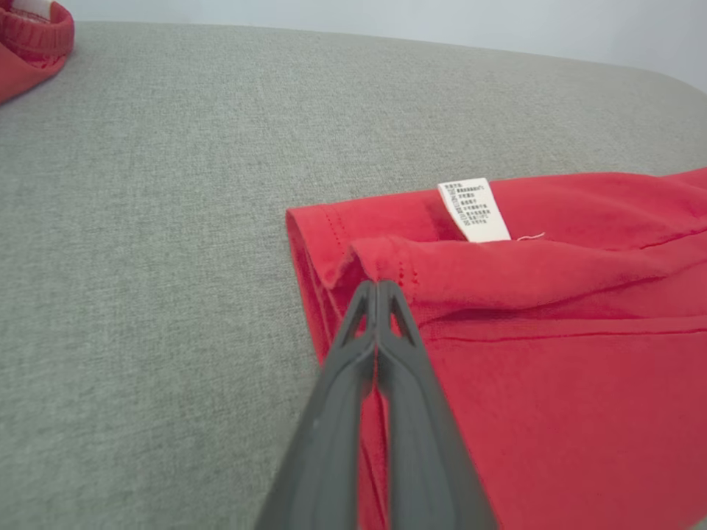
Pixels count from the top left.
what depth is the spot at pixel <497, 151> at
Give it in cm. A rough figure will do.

~23 cm

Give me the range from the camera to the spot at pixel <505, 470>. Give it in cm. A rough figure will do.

~11 cm

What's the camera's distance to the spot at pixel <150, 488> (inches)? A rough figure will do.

~4 in

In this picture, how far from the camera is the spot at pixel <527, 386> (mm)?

~133 mm

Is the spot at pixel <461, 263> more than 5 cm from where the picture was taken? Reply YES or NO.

YES

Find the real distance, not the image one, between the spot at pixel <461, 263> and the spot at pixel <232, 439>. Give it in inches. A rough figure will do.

~4 in

